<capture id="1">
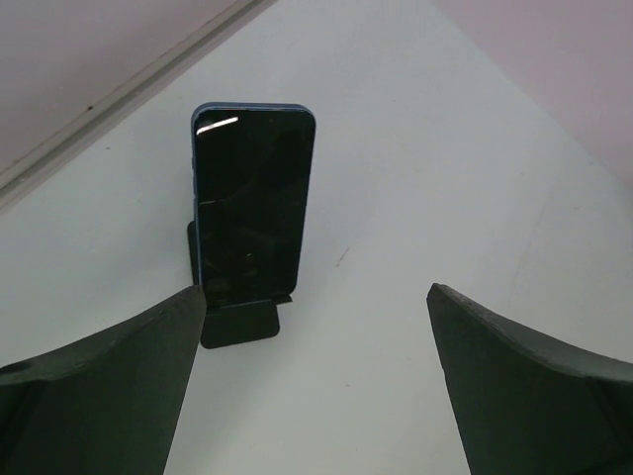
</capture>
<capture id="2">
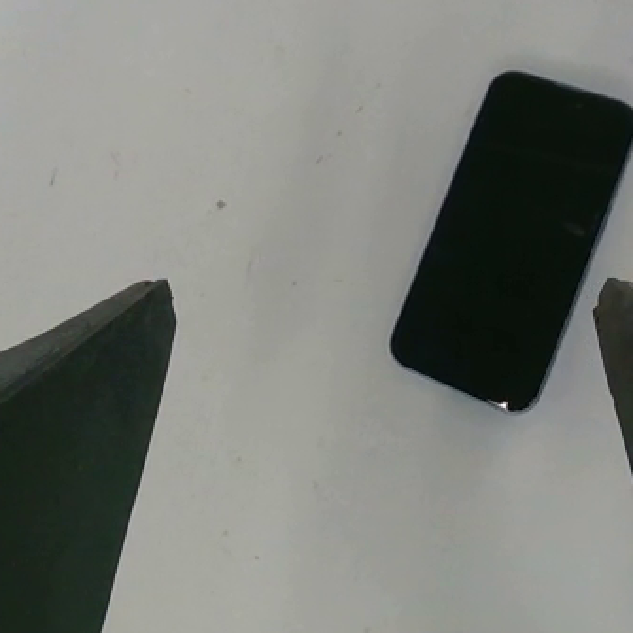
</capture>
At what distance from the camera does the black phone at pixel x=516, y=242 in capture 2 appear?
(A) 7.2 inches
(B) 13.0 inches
B
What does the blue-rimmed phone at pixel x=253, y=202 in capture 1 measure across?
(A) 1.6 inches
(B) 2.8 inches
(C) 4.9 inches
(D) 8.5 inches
B
